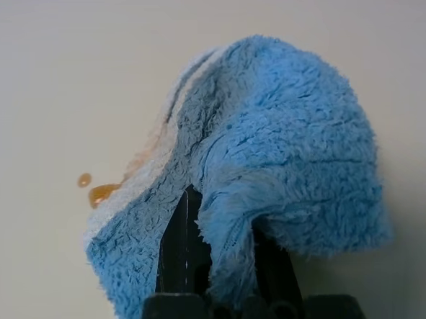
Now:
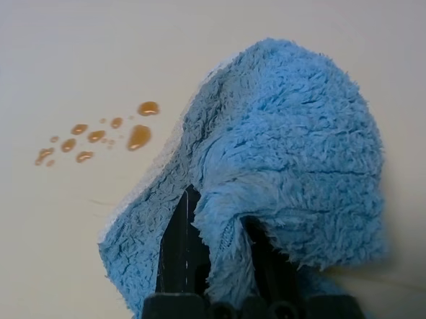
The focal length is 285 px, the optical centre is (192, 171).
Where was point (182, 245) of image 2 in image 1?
on the gripper
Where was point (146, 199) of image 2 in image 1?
moved
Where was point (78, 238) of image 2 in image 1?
out of view
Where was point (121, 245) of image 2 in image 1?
moved
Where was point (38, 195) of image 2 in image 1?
out of view
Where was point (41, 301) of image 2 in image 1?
out of view
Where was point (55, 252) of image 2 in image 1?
out of view
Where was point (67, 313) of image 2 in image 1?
out of view
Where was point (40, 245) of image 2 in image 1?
out of view
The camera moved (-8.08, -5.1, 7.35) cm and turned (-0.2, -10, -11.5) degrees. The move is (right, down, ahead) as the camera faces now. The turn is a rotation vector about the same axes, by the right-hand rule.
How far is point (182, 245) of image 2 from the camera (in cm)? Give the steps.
In image 1: it moves with the camera, so can't triangulate
Depth by eye ~ 8.4 cm
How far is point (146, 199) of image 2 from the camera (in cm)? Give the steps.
In image 1: it moved, so can't triangulate
Depth by eye ~ 10.4 cm
